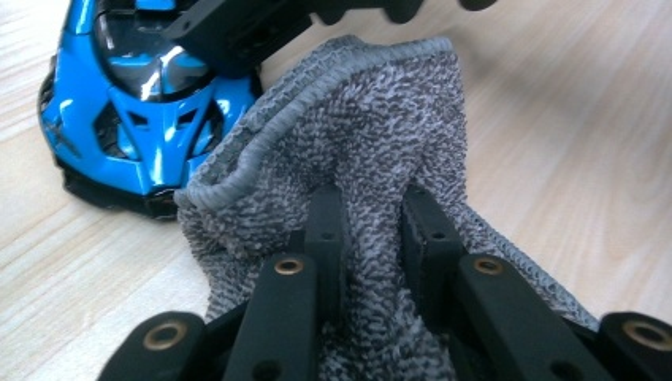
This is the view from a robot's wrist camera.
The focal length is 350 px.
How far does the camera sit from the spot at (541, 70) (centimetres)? roughly 19.2 cm
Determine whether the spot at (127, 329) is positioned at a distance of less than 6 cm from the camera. nope
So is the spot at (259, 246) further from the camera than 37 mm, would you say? yep
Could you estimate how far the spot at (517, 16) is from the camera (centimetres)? roughly 21.2 cm
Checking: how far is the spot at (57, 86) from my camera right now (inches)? roughly 4.2 in
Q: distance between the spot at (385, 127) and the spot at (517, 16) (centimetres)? roughly 18.1 cm
